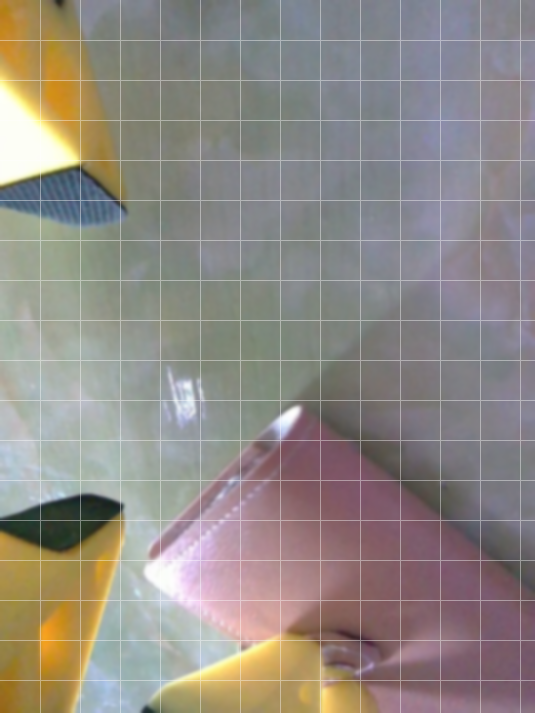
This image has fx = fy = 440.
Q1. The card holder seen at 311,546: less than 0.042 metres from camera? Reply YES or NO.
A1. NO

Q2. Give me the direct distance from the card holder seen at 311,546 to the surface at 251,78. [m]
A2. 0.101

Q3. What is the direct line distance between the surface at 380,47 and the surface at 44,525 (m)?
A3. 0.106

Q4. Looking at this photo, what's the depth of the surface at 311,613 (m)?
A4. 0.111

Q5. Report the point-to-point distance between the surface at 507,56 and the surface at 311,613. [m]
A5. 0.126

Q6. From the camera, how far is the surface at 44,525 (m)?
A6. 0.082

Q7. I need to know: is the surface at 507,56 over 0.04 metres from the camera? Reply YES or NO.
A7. YES

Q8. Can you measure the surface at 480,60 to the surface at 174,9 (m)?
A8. 0.056

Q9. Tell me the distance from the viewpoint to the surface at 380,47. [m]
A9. 0.076

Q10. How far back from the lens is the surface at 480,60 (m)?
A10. 0.074

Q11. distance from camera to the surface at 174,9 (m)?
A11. 0.080

